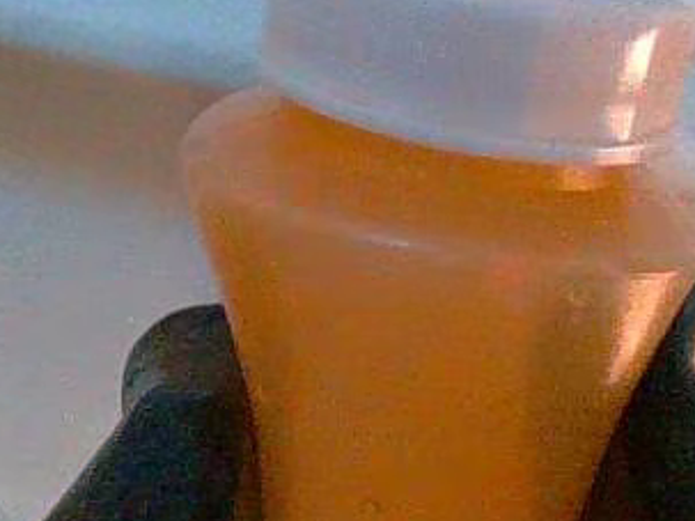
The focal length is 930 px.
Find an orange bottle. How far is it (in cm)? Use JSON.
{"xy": [455, 260], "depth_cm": 6.1}
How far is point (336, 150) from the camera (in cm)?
6.8
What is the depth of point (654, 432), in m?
0.071
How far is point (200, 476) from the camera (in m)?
0.066
